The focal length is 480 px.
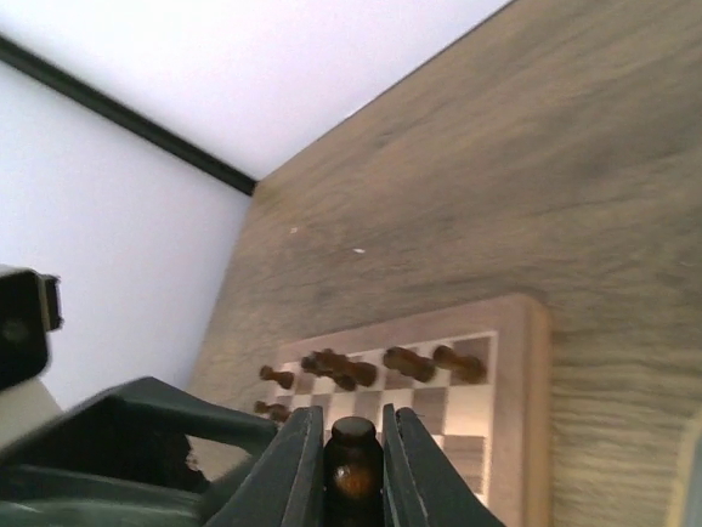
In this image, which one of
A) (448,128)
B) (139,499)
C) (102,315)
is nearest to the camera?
(139,499)

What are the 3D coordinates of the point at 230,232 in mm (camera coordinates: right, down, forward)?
(-233, -60, 912)

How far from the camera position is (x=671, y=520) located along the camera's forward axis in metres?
0.204

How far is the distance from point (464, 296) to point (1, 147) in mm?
736

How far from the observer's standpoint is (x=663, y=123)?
28.5cm

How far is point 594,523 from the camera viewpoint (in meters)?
0.226

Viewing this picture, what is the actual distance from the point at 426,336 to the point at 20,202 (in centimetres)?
68.5

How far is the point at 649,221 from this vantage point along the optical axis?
267 mm

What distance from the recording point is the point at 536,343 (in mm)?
274

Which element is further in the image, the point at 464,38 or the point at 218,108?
the point at 218,108

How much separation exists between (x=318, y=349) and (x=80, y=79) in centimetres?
65.9

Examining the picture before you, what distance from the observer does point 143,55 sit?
0.692 m

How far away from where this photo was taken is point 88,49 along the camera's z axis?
2.309 ft

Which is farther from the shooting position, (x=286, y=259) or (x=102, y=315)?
(x=102, y=315)

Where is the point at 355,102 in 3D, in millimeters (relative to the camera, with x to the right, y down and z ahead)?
(6, -234, 689)

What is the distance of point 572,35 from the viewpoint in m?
0.379

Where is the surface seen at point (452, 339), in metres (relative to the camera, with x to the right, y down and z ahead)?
(0.067, 0.050, 0.312)

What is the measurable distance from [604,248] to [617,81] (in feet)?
0.419

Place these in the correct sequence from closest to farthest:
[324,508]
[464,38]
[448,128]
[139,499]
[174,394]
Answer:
1. [324,508]
2. [139,499]
3. [174,394]
4. [448,128]
5. [464,38]

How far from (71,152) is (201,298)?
0.320m

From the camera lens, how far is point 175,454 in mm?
192

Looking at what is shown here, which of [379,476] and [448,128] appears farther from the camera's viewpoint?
[448,128]

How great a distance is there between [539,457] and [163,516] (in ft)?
0.650
